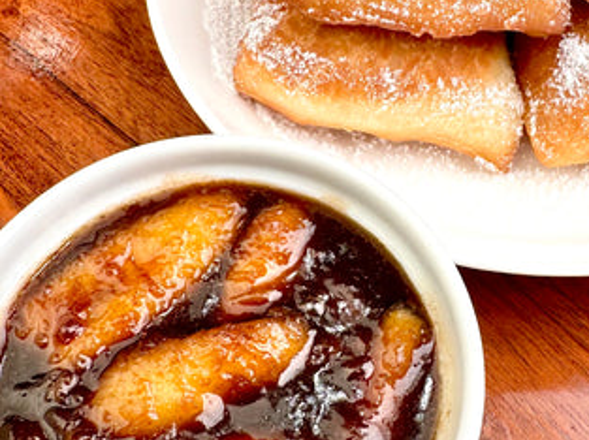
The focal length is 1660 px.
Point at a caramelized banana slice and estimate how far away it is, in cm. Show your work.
Location: (128, 277)
Opposite edges: (34, 343), (239, 202)
Apparent span = √((239 - 34)² + (343 - 202)²) = 249 px
Physical span ≈ 4.1 cm
Distance from the camera = focal length · physical span / apparent span = 1660 · 4.1 / 249 = 27.3 cm
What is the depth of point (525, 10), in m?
0.363
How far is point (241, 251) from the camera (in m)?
0.281
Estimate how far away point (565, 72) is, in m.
0.378
